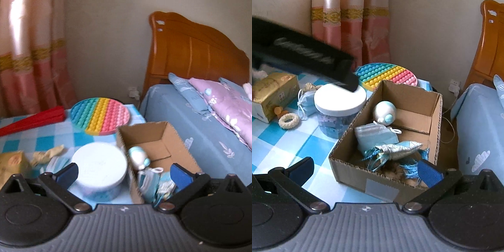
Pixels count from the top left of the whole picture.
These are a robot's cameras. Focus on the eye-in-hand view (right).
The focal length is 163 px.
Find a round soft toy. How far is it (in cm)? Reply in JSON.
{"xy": [384, 112], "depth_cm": 30.0}
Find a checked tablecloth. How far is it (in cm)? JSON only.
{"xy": [270, 134], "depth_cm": 30.5}
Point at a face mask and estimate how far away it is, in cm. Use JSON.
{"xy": [375, 137], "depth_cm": 26.5}
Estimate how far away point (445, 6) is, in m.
0.799
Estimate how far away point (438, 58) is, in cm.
105.6
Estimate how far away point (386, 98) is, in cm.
37.5
